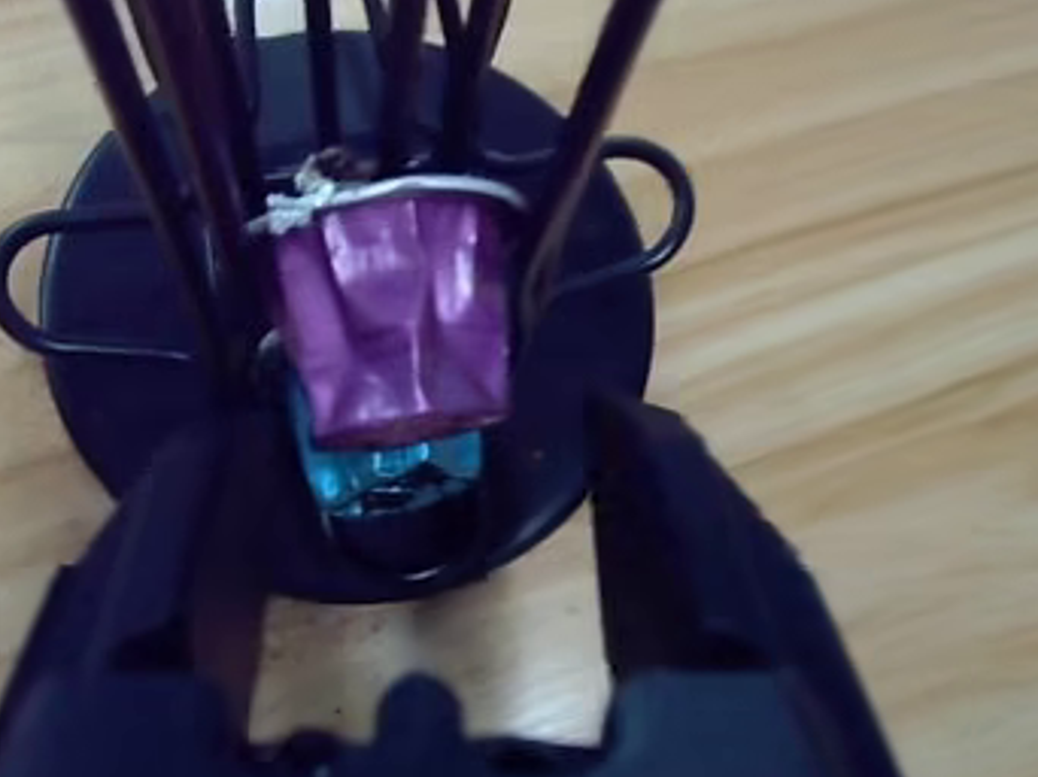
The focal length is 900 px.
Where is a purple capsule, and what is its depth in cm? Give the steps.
Position in the image: (390, 320)
Edges: (397, 177), (397, 447)
Size in the image = 447 - 177 = 270 px
Actual size: about 2.9 cm
Distance from the camera = focal length * actual size / size in the image = 900 * 2.9 / 270 = 9.7 cm
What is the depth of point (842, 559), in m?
0.17
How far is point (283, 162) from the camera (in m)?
0.17
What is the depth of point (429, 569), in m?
0.15
